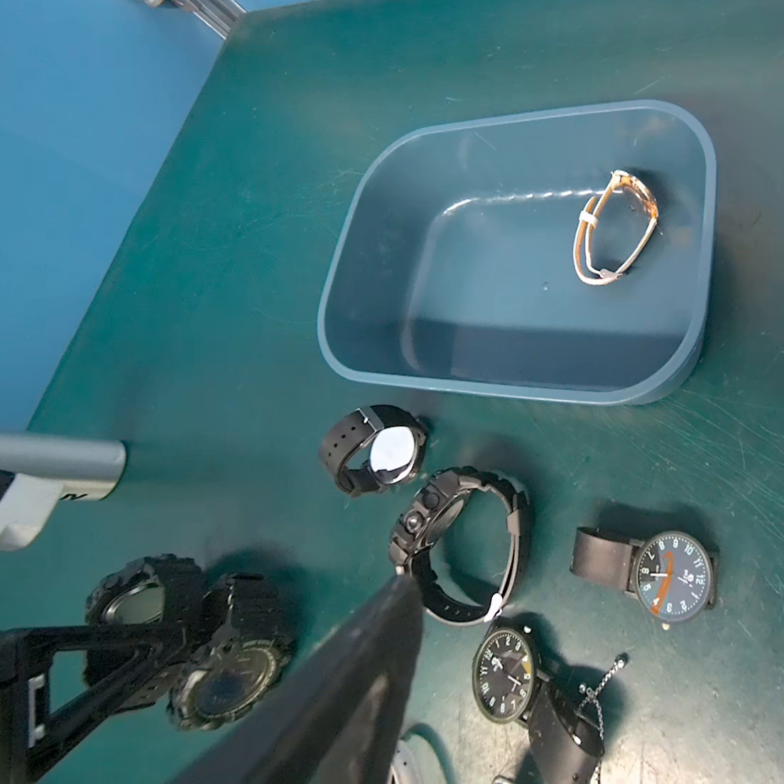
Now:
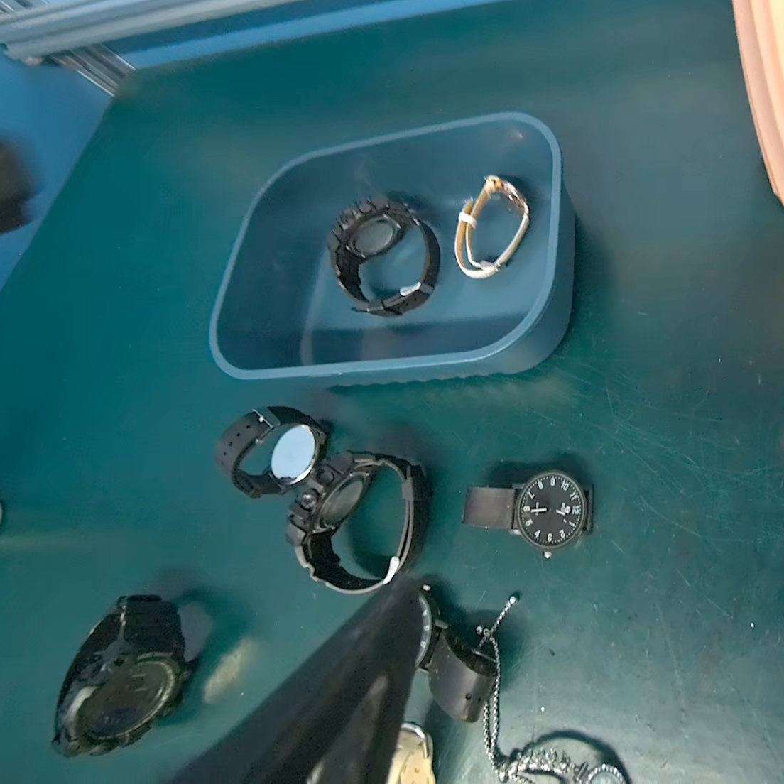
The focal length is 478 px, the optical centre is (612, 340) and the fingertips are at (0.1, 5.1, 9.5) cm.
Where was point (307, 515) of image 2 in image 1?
[411, 538]
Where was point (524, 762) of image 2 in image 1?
out of view
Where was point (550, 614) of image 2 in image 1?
[661, 689]
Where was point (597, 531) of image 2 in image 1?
[721, 606]
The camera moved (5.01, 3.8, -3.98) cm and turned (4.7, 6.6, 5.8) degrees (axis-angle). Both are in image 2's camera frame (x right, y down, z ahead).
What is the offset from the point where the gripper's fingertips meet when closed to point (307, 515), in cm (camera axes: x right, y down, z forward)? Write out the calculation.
Same point in image 1: (411, 538)
Lens distortion: small
With the camera's turn undone = (411, 538) rotated by (-4.7, -6.6, -5.8) degrees = (358, 623)
Disparity in y = 623 − 515 = 108 px
Pixels from centre = 623 − 340 = 283 px
Depth = (focal length × move down − pixels from centre × move ahead) / disparity = (478 × 3.8 − 283 × (-3.98)) / 108 = (1816.4 − (-1126.34)) / 108 = 2942.74 / 108 = 27.2 cm
Right of the camera ≈ -17.4 cm
Down from the camera ≈ 9.3 cm
From the fingertips = (right, down, depth) − fingertips = (-17.4, 9.3, 27.2) − (0.1, 5.1, 9.5) = (-17.5, 4.2, 17.7) cm
Between the fingers? no
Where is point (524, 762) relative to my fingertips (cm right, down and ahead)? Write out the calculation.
Same point in image 1: out of view, so can't triangulate
Estimated depth ≈ 24.5 cm
Right of the camera ≈ -4.5 cm
Down from the camera ≈ 20.2 cm
From the fingertips = (right, down, depth) − fingertips = (-4.5, 20.2, 24.5) − (0.1, 5.1, 9.5) = (-4.6, 15.1, 15.0) cm
Between the fingers? no
